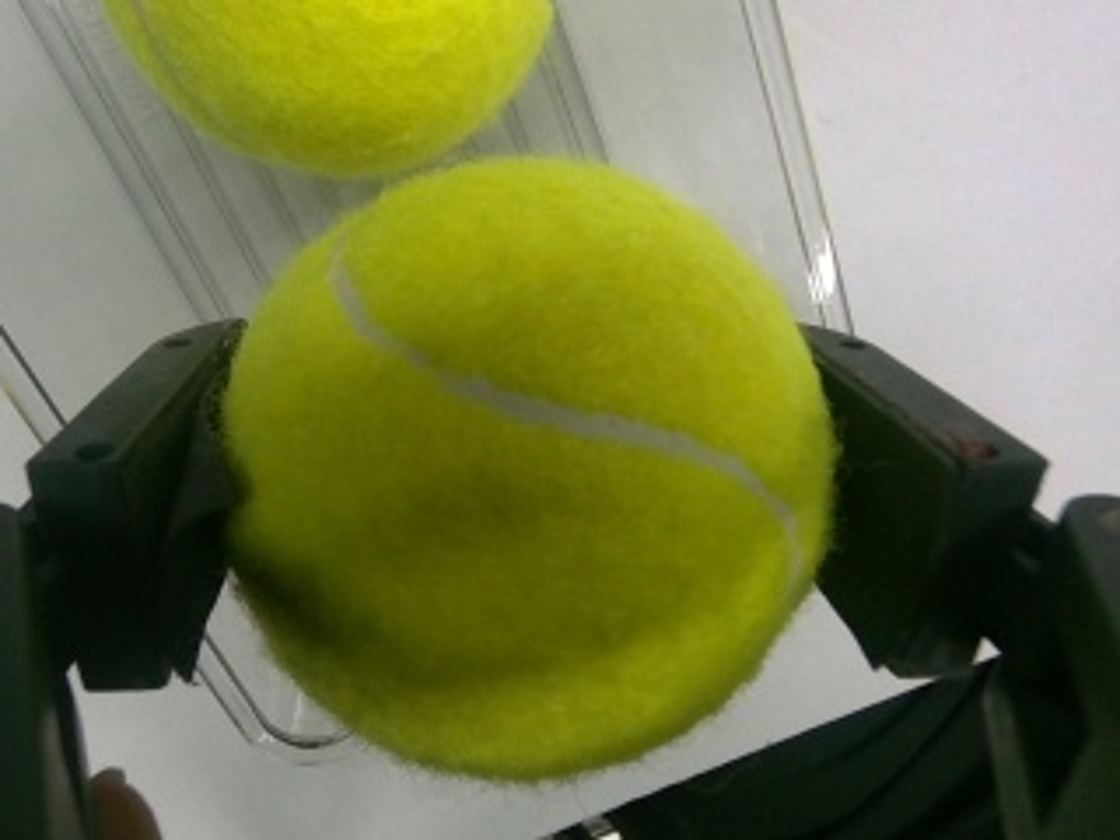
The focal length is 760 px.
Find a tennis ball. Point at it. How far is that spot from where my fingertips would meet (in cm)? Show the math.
Where the fingertips would meet: pixel (506, 387), depth ≈ 10.8 cm
Tennis ball: pixel (341, 89), depth ≈ 9.4 cm
Ahead = object depth - fingertip depth = 9.4 - 10.8 = -1.4 cm
Right of the fingertips ≈ -2.1 cm
Down from the fingertips ≈ -3.6 cm
Total distance = √(ahead² + right² + down²) = √((-1.4)² + (-2.1)² + (-3.6)²) = 4.4 cm
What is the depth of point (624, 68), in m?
0.155
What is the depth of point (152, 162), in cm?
14.9
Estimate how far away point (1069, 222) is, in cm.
18.0
